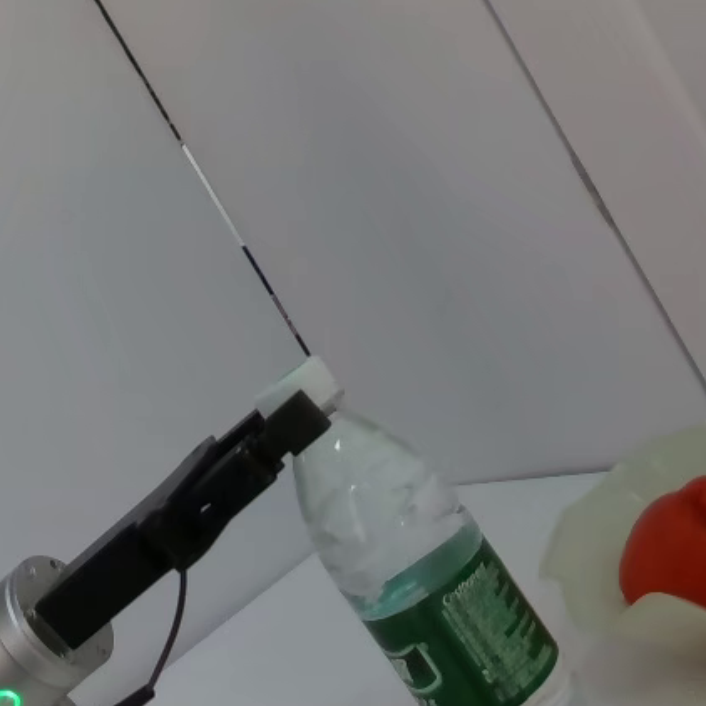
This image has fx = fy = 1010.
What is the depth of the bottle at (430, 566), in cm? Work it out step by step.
Physical size ≈ 5.7 cm
Opposite edges: (358, 615), (481, 533)
Size in pixels = sqrt((481 - 358)^2 + (615 - 533)^2) = 148 px
Distance from the camera = focal length * physical size / size in pixels = 1010 * 5.7 / 148 = 38.9 cm
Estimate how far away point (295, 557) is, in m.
0.978
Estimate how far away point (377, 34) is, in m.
0.714
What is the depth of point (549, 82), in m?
0.615
